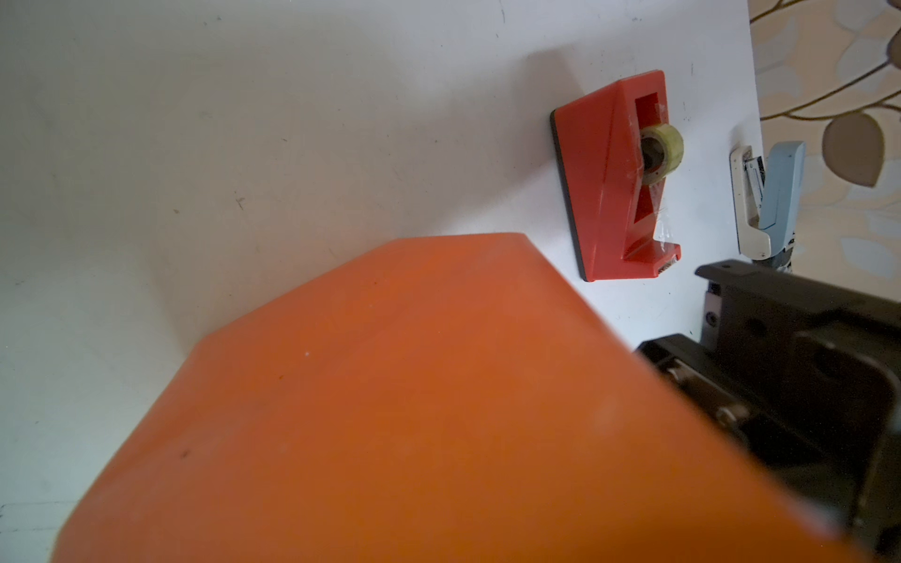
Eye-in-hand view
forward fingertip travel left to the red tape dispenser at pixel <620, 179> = 19.0 centimetres
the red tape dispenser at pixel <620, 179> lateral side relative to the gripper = right
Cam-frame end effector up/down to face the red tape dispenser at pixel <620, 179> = up
